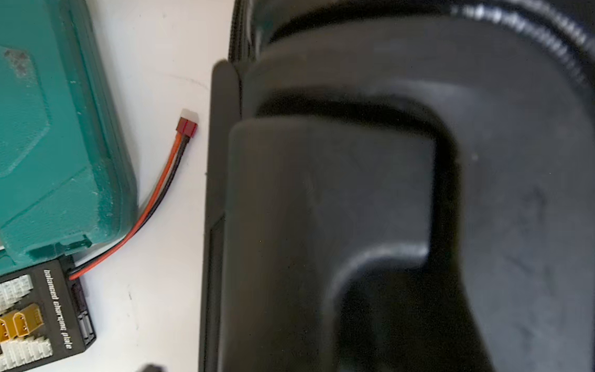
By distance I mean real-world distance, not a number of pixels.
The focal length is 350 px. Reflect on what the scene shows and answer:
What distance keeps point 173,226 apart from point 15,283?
11.9 centimetres

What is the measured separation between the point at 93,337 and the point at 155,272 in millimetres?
66

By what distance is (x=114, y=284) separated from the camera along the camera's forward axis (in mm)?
263

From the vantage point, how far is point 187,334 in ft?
0.888

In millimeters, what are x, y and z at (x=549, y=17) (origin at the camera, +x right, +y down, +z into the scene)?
(45, -29, 67)

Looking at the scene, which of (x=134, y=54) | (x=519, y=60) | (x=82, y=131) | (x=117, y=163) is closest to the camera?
(x=519, y=60)

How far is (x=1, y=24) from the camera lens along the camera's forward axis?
19.9 centimetres

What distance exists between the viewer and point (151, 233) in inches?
10.44

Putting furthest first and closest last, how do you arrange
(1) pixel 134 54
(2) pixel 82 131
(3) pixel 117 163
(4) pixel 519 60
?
(1) pixel 134 54
(3) pixel 117 163
(2) pixel 82 131
(4) pixel 519 60

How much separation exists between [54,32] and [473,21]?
234 millimetres

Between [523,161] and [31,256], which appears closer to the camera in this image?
[523,161]

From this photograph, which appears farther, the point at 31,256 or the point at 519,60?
the point at 31,256

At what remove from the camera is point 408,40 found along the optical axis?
0.068m

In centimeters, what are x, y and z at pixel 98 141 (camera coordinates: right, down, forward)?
(-12.7, -2.7, 21.5)

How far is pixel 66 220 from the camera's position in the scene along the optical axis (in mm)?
207

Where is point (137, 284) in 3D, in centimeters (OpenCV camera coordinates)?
(-12.5, 7.1, 26.5)

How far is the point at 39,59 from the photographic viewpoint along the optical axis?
20.2cm

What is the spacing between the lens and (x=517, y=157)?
0.070 m

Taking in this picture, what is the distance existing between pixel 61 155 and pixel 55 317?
0.118 metres

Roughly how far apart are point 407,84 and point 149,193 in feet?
0.783

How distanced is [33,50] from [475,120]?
0.802 feet

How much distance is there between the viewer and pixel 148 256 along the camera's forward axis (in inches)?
10.46

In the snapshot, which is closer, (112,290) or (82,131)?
(82,131)
